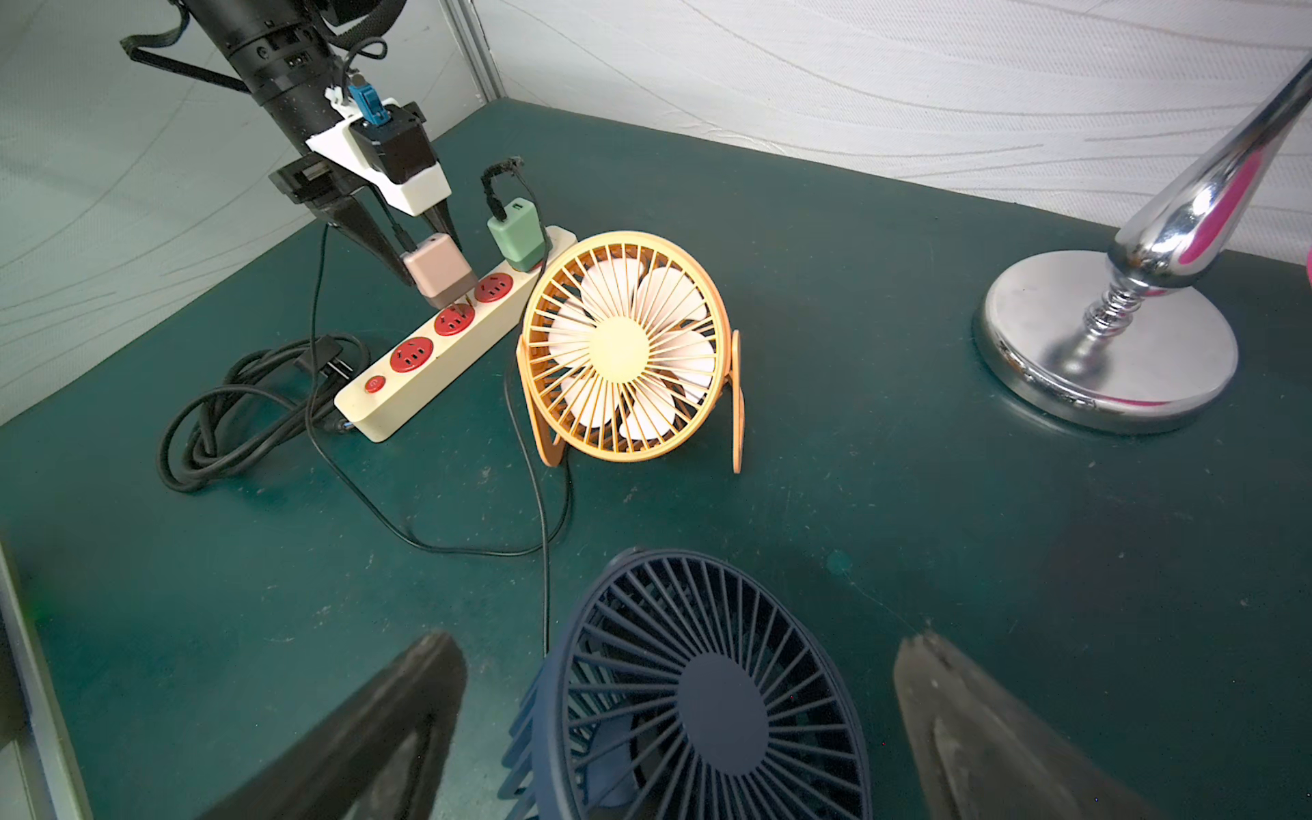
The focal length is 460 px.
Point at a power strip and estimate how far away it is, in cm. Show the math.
Location: (421, 365)
Edge pixels: (425, 322), (466, 368)
Size in the image = sqrt((466 - 425)^2 + (368 - 322)^2) = 62 px
Real size: about 5.5 cm
Distance from the camera = focal length * real size / size in the image = 460 * 5.5 / 62 = 40.8 cm
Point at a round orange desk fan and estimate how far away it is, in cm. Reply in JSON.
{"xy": [626, 354], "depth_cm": 29.3}
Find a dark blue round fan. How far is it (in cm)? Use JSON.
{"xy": [689, 713], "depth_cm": 16.4}
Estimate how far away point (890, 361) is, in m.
0.369
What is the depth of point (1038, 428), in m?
0.317
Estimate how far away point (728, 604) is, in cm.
20.5
